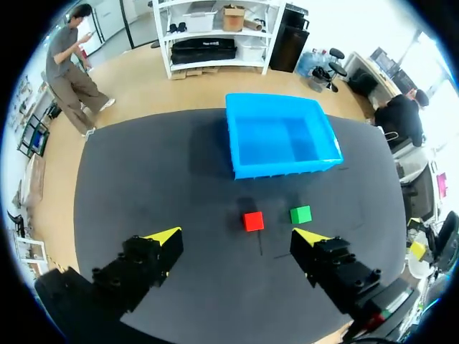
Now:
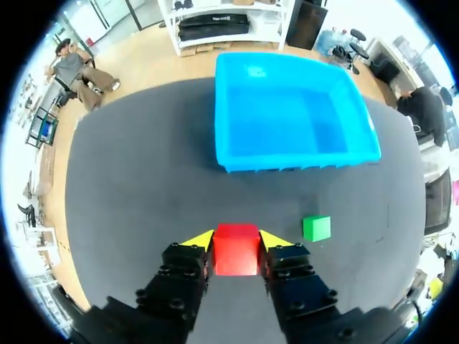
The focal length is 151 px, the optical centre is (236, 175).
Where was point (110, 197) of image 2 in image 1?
[133, 201]
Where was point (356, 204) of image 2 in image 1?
[330, 199]
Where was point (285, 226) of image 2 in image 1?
[277, 216]
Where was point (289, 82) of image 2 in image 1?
[274, 112]
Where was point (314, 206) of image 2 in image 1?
[297, 200]
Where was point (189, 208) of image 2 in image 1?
[207, 206]
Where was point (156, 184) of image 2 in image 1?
[178, 189]
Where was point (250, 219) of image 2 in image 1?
[252, 211]
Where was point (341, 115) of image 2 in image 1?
[313, 135]
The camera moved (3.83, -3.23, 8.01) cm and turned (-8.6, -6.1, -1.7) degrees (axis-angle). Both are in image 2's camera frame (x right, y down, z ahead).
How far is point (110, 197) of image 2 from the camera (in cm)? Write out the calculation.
Same point in image 1: (133, 201)
Lens distortion: too large to triangulate
Estimated depth ≈ 19.4 cm
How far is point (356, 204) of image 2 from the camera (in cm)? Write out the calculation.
Same point in image 1: (330, 199)
Lens distortion: too large to triangulate
Estimated depth ≈ 19.8 cm
